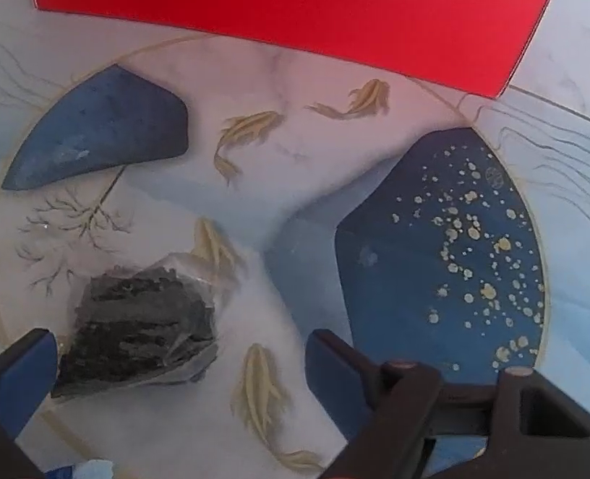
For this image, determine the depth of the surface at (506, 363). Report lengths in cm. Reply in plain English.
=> Relative to the camera, the surface at (506, 363) sits at a depth of 20.5 centimetres.
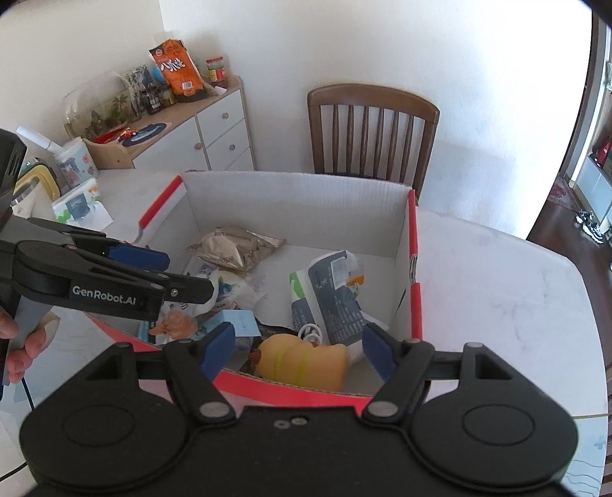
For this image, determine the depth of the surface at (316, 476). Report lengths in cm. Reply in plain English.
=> Relative to the camera, the surface at (316, 476) sits at a depth of 3.9 centimetres.
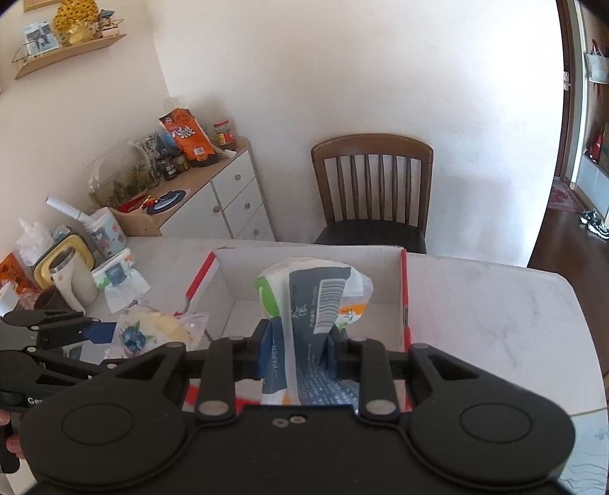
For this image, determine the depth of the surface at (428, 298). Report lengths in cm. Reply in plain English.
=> Relative to the camera, the surface at (428, 298) sits at a depth of 40.3 centimetres.
